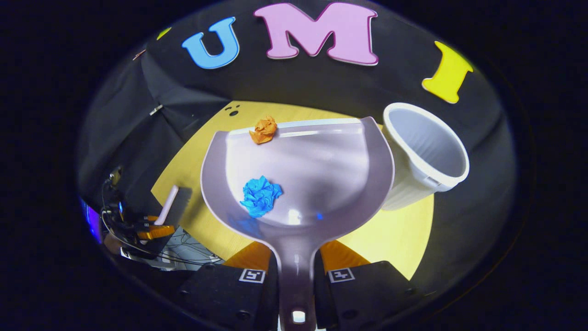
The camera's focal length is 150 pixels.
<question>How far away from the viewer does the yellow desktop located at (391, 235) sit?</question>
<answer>approx. 32.9 centimetres</answer>
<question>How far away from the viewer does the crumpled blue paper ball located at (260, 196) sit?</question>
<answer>approx. 15.9 centimetres</answer>
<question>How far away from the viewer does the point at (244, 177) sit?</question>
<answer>approx. 17.3 centimetres</answer>
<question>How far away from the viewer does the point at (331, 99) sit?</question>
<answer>approx. 57.4 centimetres</answer>
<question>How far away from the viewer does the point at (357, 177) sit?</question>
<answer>approx. 15.5 centimetres</answer>
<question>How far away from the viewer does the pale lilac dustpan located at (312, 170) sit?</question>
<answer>approx. 16.8 centimetres</answer>
